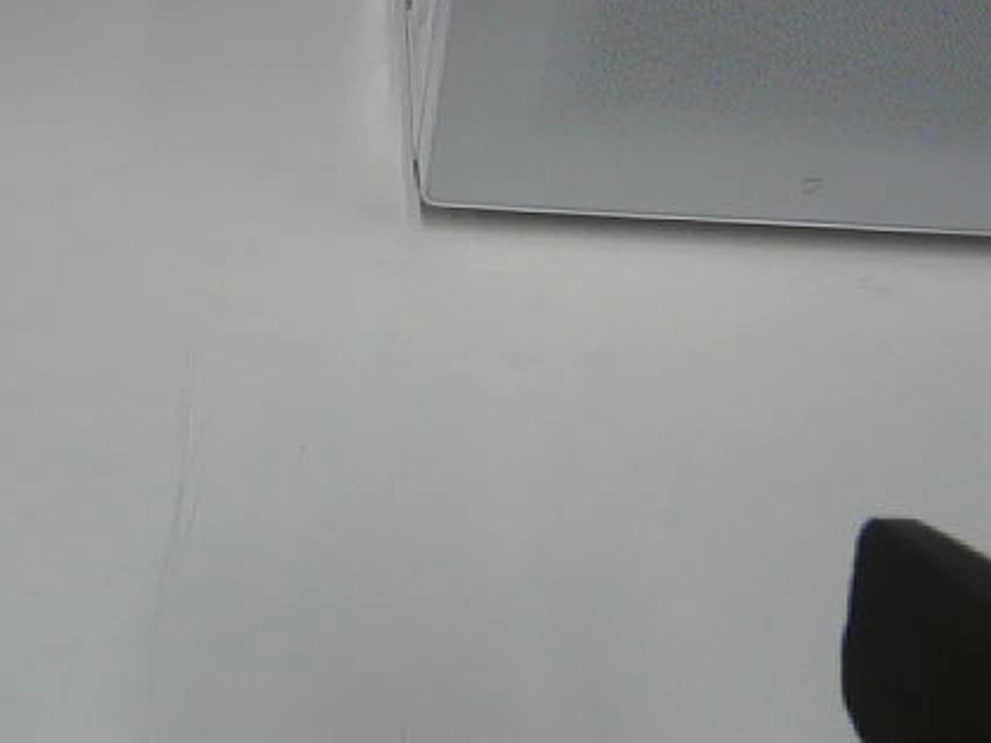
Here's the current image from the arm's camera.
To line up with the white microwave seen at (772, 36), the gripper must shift right.
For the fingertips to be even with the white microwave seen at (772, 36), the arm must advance 14.6 inches.
